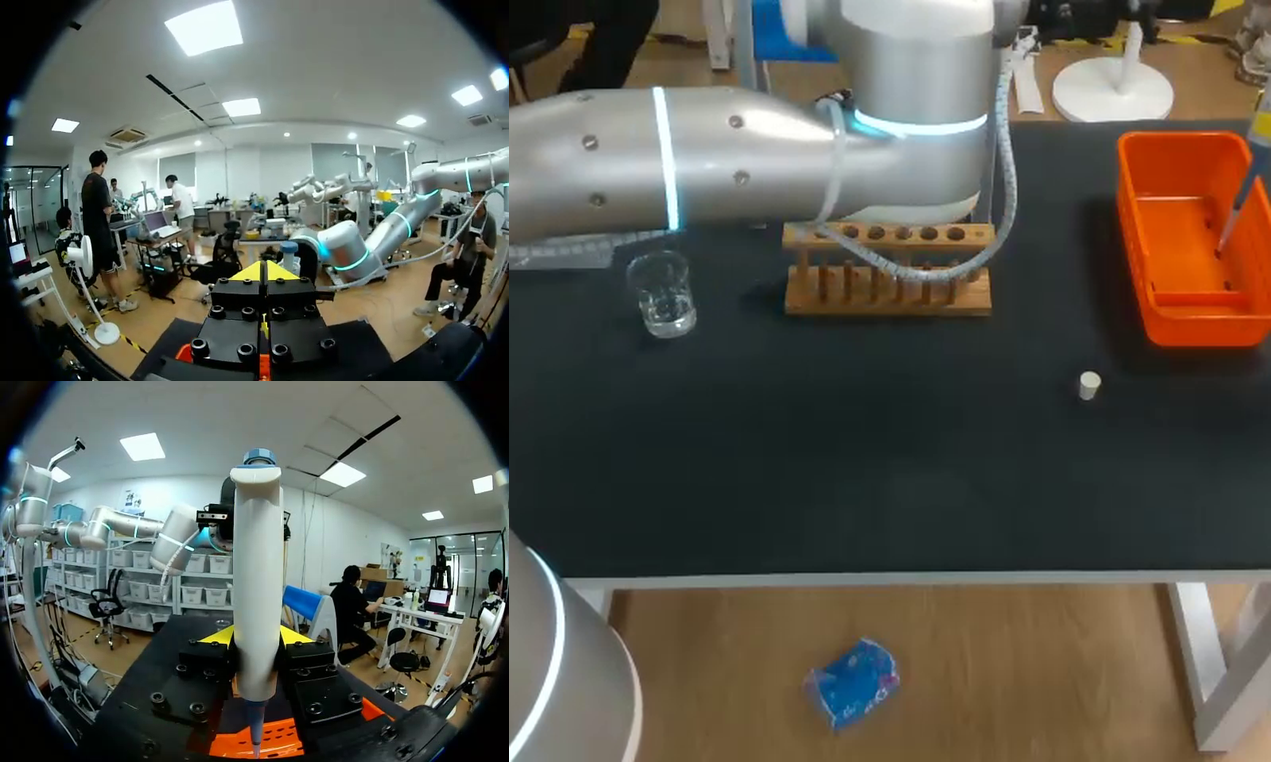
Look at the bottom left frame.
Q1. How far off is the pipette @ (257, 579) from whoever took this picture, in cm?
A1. 7.8 centimeters

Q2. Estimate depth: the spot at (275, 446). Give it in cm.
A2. 174.5 centimeters

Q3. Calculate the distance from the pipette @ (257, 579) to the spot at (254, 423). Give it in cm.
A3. 202.2 centimeters

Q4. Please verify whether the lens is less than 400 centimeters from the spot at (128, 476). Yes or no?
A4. yes

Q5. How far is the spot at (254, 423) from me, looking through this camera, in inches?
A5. 52.9 inches

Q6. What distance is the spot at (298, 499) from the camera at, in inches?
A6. 115.9 inches

